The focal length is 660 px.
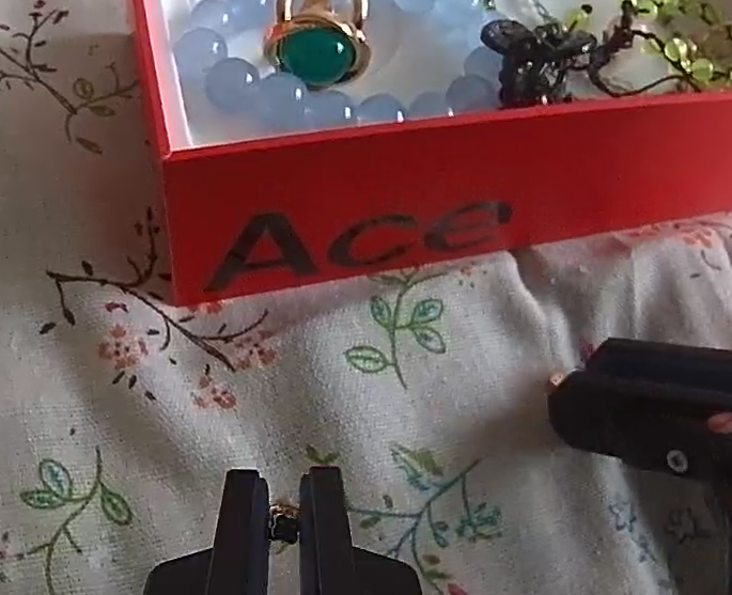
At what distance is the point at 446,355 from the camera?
0.183 m

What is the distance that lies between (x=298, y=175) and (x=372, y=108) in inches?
1.06

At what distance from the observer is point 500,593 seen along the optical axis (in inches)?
6.18

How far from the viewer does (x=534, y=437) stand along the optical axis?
0.585 feet

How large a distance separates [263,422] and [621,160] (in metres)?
0.100

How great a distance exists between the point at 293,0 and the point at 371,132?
4.3cm

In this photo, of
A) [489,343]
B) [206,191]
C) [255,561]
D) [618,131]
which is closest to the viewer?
[255,561]

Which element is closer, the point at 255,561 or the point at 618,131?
the point at 255,561

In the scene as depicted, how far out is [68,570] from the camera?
5.48 inches

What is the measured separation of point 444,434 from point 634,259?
2.81 inches

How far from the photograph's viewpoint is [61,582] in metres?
0.137

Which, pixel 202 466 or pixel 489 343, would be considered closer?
pixel 202 466

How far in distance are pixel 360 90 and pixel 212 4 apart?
0.130 ft

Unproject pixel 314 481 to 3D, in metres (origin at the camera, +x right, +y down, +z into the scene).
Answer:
(-0.007, 0.028, 0.116)

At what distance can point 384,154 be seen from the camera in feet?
0.481

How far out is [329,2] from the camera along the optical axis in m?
0.172

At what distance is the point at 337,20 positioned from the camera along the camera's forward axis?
6.19 inches

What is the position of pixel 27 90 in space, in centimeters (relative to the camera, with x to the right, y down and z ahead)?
(-9.0, -5.5, 19.1)

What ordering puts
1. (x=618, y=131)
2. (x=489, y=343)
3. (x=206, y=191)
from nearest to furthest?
(x=206, y=191) → (x=618, y=131) → (x=489, y=343)

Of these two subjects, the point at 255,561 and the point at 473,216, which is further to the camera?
the point at 473,216

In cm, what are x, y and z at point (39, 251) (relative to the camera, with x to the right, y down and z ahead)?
(-7.5, -1.0, 17.0)

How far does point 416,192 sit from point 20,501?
103 mm

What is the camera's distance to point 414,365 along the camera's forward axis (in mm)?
180
